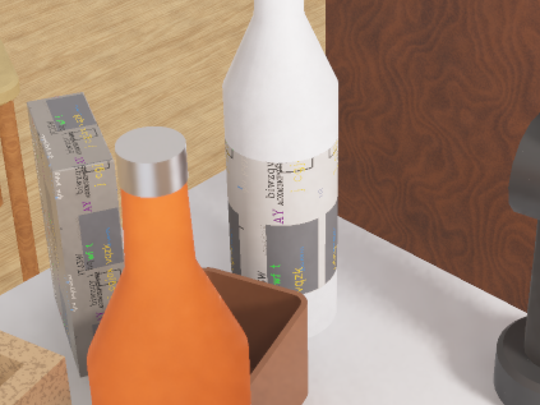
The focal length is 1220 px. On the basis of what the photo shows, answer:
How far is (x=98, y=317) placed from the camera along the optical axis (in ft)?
2.691

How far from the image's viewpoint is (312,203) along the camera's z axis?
80.8 centimetres

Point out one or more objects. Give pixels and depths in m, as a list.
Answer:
- bottle (282, 133): 0.771 m
- box (77, 213): 0.771 m

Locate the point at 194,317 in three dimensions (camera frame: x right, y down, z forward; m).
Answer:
(-0.033, 0.051, 0.548)

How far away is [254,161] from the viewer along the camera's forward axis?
0.788 meters

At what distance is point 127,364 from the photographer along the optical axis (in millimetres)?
550

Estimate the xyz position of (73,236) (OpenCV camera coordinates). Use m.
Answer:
(-0.124, 0.022, 0.779)

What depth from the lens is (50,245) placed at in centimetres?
86.3

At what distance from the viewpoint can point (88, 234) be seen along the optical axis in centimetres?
78.2

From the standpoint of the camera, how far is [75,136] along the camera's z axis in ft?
2.570

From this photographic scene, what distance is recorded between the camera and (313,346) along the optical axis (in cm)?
86.3
